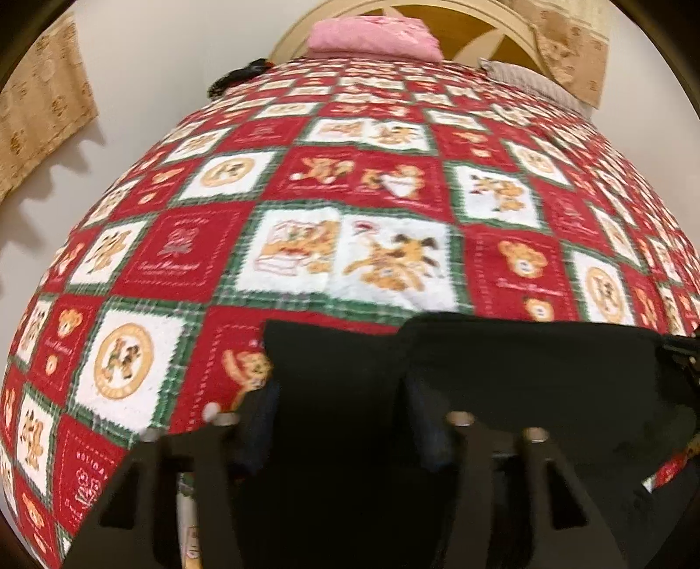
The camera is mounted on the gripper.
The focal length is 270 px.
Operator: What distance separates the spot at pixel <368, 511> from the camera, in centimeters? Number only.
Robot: 8.2
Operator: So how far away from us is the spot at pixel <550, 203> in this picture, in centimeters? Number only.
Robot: 18.0
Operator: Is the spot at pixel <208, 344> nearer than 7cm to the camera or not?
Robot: No.
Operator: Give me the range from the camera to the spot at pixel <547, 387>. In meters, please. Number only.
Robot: 0.102
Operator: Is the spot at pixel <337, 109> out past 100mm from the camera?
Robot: Yes.
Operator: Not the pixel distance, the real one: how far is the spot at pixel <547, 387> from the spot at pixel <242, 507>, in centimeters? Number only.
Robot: 15.4
